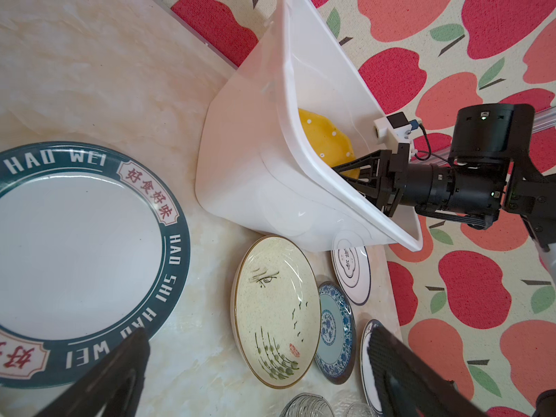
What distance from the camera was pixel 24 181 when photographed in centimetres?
16.9

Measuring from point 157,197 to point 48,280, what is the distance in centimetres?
10.9

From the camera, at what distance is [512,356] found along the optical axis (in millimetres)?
600

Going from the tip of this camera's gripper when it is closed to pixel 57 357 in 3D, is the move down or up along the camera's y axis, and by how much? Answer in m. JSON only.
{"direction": "down", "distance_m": 0.052}

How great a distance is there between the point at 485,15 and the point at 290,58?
495 millimetres

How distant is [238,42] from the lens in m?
0.43

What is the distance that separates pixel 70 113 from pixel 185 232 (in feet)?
0.51

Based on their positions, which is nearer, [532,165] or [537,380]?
[532,165]

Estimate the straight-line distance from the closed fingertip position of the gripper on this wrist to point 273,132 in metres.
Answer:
0.14

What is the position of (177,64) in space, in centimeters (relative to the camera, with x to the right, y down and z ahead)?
(-14.9, -19.8, 33.0)

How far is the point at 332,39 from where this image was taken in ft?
1.02

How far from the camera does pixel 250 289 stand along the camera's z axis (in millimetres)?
315

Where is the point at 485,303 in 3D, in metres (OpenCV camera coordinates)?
(0.536, 0.230, 0.652)

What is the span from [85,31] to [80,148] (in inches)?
5.75

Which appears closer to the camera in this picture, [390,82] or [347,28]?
[347,28]

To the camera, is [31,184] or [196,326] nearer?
[31,184]

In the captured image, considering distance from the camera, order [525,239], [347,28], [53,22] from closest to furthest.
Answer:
[53,22] < [347,28] < [525,239]

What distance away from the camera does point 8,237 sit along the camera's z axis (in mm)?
158

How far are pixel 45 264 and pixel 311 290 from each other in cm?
33.1

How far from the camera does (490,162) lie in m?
0.26

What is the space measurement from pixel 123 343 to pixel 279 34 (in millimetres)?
231

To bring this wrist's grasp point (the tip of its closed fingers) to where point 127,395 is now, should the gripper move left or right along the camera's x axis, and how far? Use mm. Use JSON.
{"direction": "left", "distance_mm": 45}

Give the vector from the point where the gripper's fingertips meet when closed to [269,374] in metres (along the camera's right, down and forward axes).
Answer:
(-0.004, 0.141, 0.193)

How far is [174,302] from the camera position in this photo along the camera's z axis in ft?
0.74

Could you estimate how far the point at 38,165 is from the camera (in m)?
0.17

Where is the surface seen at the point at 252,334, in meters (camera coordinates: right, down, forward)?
(-0.034, 0.150, 0.298)

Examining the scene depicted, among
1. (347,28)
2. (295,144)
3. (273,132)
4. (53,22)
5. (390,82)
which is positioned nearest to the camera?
(295,144)
